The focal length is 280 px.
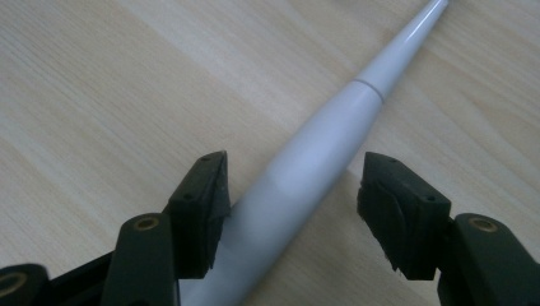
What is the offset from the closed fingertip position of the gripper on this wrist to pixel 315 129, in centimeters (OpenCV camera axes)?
(1.0, -1.6, 0.5)

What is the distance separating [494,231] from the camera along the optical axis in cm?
6.2

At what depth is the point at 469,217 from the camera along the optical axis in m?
0.07

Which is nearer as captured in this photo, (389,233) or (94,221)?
(389,233)

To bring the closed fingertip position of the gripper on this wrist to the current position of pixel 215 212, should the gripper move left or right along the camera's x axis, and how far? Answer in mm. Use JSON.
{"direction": "left", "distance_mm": 24}

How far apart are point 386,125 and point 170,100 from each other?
101mm

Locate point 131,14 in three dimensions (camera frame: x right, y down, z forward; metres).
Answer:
(-0.068, -0.068, 0.135)

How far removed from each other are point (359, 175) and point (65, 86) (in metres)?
0.14

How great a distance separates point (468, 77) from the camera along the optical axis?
129 mm

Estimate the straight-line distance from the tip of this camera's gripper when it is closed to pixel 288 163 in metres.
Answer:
0.002

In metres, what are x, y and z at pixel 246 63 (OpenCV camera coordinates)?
(-0.011, -0.042, 0.131)

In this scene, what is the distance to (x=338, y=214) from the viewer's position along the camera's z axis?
0.12 m

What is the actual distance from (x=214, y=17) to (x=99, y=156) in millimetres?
85

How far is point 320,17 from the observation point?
0.13 m

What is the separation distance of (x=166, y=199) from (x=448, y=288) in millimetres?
106

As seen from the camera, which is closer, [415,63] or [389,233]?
[389,233]

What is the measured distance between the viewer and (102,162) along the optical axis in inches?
4.94

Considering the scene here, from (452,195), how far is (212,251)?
10.7cm

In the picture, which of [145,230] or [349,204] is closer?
[145,230]

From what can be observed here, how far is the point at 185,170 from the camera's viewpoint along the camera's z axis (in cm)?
12.4

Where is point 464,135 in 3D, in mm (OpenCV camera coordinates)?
(89, -8, 125)

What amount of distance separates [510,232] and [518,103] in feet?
0.32

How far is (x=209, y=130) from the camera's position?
0.13m

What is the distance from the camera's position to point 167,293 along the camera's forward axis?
46 mm

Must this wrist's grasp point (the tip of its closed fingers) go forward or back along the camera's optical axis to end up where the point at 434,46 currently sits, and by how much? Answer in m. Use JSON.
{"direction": "forward", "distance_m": 0.019}
